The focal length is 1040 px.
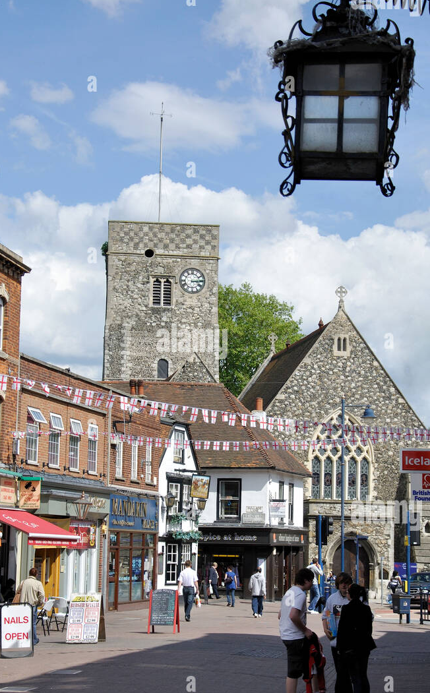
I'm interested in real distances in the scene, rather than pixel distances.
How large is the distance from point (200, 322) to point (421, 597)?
4253 cm

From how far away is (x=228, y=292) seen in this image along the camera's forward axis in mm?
78604

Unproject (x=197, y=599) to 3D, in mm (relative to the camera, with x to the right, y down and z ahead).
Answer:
(-663, 9602, 39455)

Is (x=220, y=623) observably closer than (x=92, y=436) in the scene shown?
Yes

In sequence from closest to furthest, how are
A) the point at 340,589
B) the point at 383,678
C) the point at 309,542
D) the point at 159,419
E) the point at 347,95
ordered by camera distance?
the point at 347,95
the point at 340,589
the point at 383,678
the point at 159,419
the point at 309,542

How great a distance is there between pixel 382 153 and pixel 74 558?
28.9 m

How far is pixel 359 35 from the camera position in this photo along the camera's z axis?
20.6 ft

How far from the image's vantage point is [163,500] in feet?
140

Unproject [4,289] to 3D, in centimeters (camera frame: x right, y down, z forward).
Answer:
(-580, -158, 2876)

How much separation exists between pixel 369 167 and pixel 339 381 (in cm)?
5228

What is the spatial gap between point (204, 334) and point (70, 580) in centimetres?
4035

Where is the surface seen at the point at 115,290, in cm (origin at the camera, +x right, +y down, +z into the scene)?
(-703, -394, 7336)

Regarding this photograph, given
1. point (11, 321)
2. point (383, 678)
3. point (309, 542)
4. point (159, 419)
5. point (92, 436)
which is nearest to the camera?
point (383, 678)

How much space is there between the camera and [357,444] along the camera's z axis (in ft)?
186

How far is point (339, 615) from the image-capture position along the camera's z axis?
43.4ft

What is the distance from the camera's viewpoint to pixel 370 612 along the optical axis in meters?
12.8

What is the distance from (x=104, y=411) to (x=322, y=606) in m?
9.98

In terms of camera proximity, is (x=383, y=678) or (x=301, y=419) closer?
(x=383, y=678)

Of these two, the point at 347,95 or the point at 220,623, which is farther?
the point at 220,623

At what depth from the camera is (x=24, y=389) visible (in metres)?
29.9

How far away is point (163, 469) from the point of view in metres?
42.9

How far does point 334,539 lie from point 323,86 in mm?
50172

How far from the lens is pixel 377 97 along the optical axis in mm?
6418
